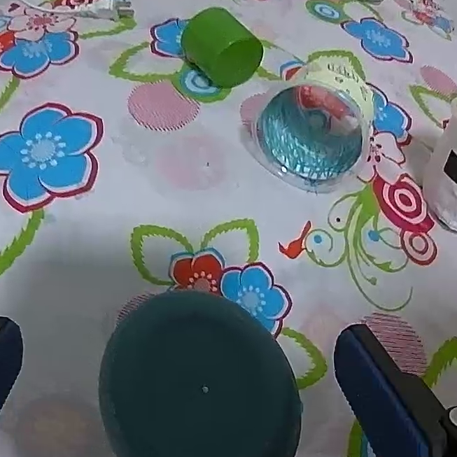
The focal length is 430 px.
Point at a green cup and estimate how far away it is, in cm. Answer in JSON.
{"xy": [222, 46], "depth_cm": 30.3}
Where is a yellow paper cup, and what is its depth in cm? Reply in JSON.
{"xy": [315, 130], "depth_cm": 27.8}
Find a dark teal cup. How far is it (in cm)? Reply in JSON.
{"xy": [203, 399], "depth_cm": 10.0}
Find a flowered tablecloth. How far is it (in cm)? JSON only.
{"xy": [45, 249], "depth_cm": 24.2}
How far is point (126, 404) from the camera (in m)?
0.099
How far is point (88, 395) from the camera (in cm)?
19.6
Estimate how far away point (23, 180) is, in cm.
26.9
